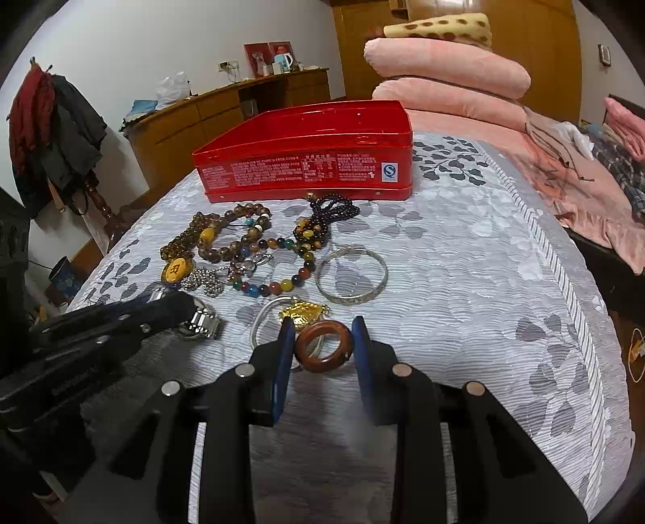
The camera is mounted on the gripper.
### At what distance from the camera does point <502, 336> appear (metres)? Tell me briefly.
Point <502, 336> appears at a camera distance of 0.116 m.

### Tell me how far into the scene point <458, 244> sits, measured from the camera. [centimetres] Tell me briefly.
From where the picture was taken, point <458, 244> is about 17.6 cm away.

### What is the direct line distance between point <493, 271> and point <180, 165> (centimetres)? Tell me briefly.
Going straight from point <493, 271> to point <180, 165> covers 172.1 cm.

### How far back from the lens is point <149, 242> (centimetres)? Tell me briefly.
From the lens, point <149, 242> is about 24.7 cm away.

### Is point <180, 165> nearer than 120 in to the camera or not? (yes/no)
yes

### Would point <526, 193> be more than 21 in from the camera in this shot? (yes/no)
no

